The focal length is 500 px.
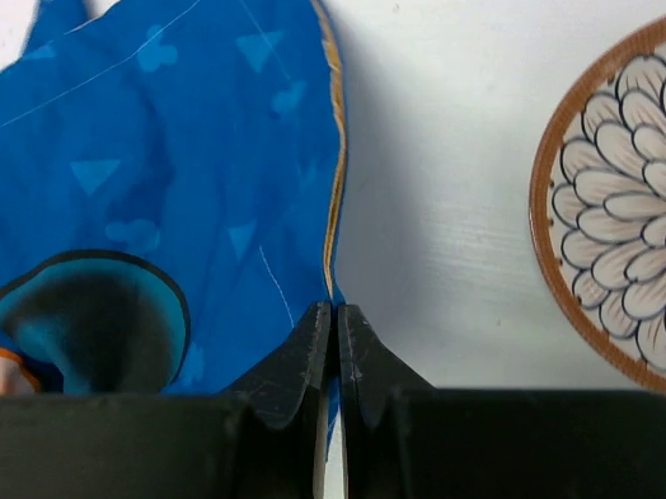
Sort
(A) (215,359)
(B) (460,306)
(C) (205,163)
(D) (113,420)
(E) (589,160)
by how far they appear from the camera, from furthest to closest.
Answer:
(C) (205,163) > (A) (215,359) > (B) (460,306) > (E) (589,160) > (D) (113,420)

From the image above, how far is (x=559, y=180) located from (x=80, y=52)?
1.172 feet

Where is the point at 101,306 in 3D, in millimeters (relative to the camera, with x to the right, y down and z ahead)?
(-162, 40, 348)

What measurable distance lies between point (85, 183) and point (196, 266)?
0.346 ft

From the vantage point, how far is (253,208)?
0.338 m

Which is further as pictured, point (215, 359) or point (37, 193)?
point (37, 193)

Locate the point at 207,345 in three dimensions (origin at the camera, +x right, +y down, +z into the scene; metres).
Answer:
(-0.083, 0.064, 0.333)

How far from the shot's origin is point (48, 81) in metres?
0.380

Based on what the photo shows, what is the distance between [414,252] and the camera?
311 mm

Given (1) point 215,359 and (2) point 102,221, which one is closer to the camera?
(1) point 215,359

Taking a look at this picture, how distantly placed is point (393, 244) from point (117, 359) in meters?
0.201

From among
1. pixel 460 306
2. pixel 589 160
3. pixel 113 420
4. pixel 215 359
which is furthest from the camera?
pixel 215 359

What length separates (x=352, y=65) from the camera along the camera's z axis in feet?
1.092

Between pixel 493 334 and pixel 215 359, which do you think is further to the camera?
pixel 215 359

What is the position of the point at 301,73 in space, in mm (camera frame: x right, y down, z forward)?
(-21, -118, 332)

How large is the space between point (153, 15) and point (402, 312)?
0.289 meters

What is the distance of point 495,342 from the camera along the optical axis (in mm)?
292

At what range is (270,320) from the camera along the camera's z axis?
313mm

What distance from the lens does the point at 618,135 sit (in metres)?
0.273

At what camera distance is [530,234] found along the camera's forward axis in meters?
0.264

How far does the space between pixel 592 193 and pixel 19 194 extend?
15.26 inches

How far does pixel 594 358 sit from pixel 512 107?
0.152m

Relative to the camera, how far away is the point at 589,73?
0.836 feet
